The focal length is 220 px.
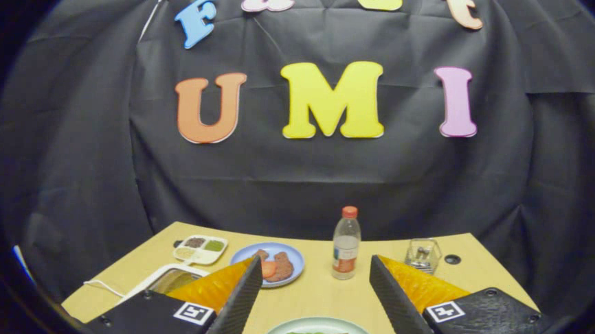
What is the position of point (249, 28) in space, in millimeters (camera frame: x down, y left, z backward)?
(-658, 220, -731)

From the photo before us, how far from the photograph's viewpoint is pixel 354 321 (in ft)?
1.107

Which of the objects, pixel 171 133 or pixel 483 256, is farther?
pixel 171 133

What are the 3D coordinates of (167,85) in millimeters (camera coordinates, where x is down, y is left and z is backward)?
(-419, 603, -816)

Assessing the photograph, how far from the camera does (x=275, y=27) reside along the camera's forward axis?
2.342 ft

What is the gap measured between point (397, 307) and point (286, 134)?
76.6 cm

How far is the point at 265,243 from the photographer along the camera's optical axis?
658mm

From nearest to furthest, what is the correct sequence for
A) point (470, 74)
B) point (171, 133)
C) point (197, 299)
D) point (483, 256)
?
point (197, 299), point (483, 256), point (470, 74), point (171, 133)

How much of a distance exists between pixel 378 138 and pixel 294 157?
0.317m

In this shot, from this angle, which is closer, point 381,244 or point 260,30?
point 381,244

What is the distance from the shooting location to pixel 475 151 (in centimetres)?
65.9

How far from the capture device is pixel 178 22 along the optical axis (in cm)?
74.4

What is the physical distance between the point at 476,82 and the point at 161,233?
1.423m

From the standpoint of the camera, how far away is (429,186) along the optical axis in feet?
2.412

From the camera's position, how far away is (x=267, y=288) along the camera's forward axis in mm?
485

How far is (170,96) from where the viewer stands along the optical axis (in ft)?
2.709

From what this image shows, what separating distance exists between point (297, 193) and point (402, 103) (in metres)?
0.549

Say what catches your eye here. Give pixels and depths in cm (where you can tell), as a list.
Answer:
- clear glass container (423, 254)
- white cable (103, 287)
- blue plate (293, 259): 59.0 cm
- clear bottle (345, 245)
- white appliance (168, 276)
- small white compartment tray (200, 248): 63.0 cm
